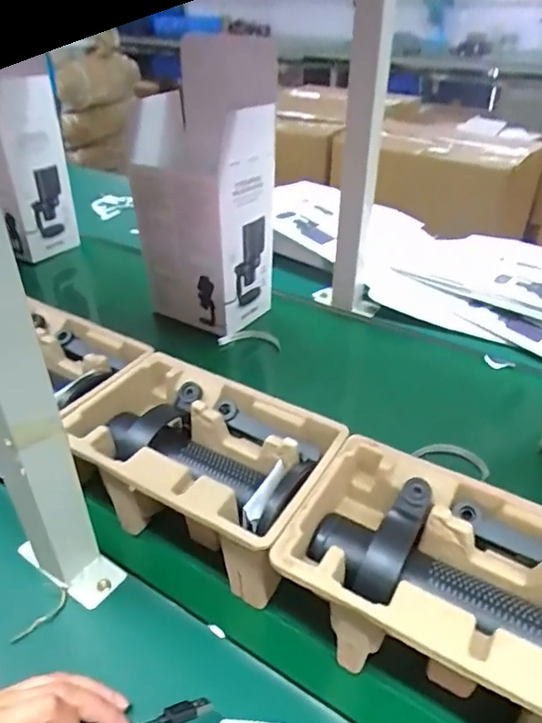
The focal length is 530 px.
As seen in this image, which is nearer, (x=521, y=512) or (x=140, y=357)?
(x=521, y=512)

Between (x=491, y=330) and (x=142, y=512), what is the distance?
0.551 metres

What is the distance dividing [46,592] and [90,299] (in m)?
0.812

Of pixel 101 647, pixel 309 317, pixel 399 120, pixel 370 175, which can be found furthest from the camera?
pixel 399 120

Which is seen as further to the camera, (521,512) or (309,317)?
(309,317)

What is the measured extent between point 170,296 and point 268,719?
58.2cm

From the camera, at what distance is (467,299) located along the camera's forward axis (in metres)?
0.793

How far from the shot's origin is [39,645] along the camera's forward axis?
419 mm

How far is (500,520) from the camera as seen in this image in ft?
1.307

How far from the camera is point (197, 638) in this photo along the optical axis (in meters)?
0.416

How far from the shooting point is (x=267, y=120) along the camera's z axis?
0.631 metres

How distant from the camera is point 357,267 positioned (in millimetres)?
769

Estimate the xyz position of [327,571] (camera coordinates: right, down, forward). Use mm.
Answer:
(37, 138, 349)

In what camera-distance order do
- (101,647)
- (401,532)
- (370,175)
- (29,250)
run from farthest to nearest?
(29,250) → (370,175) → (101,647) → (401,532)

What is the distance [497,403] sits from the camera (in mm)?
711

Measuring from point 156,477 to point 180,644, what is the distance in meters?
0.132

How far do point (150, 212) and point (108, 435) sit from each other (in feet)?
1.233

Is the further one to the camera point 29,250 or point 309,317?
point 29,250

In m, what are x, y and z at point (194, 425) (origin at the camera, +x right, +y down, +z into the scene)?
(-0.071, 0.060, 0.492)

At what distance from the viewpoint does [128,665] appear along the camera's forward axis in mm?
416

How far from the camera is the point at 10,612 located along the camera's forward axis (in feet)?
1.416

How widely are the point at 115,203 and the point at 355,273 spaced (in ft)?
2.478

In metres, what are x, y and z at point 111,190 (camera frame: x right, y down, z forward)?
(-0.389, -0.418, 1.296)
